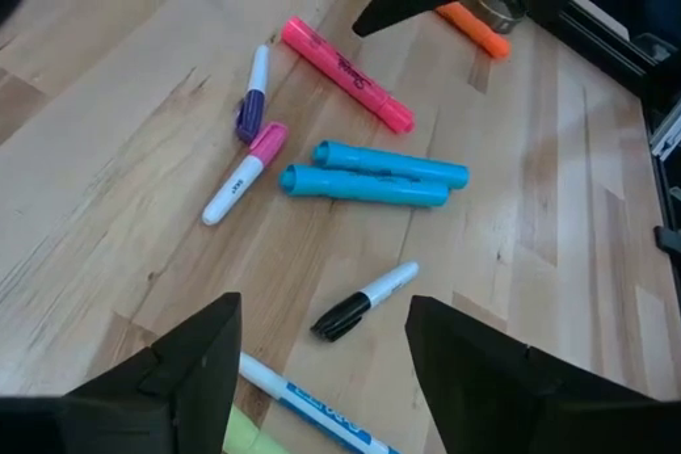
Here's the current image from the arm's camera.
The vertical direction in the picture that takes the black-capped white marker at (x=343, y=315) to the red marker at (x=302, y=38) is up.
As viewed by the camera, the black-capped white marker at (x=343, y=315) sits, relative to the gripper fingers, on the right.
